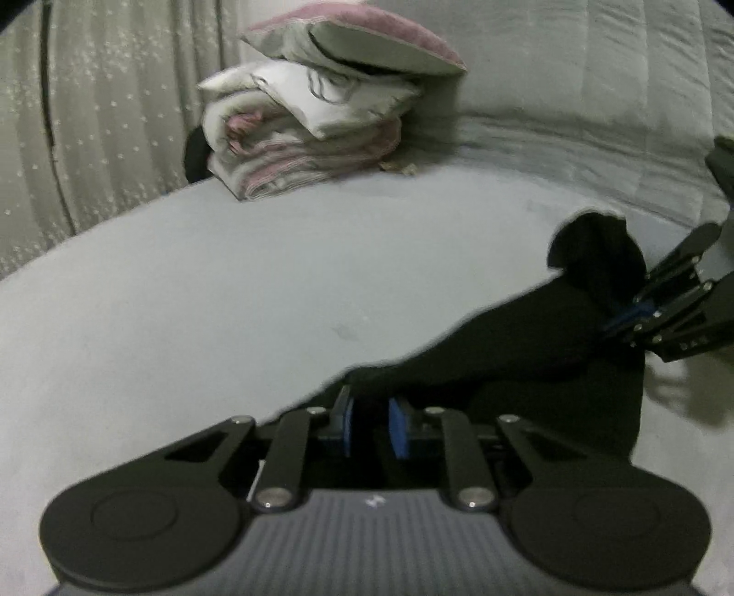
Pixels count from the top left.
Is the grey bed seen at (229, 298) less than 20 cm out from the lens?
No.

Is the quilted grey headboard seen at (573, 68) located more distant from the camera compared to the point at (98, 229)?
No.

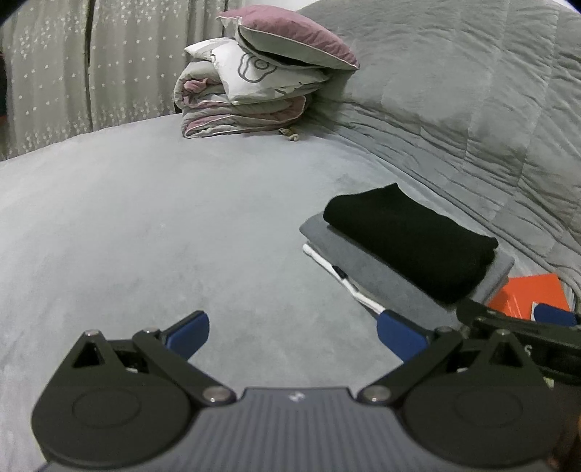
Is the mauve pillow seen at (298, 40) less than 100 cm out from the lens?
Yes.

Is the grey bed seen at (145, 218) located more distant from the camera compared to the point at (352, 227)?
Yes.

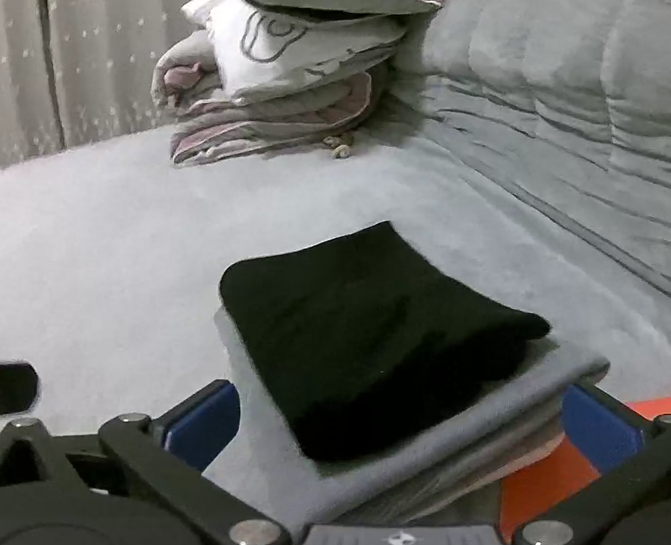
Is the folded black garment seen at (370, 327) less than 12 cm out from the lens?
No.

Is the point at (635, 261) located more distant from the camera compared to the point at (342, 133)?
No.

